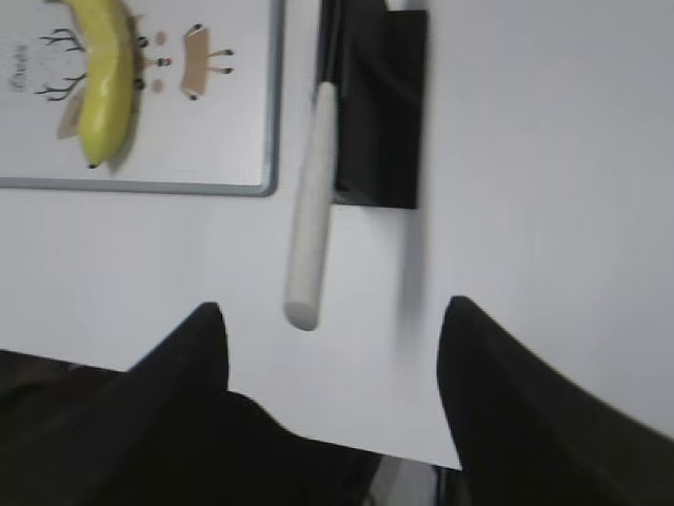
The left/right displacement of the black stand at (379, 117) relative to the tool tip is 4 cm to the right.
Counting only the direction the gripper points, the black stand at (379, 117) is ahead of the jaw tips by 27 cm.
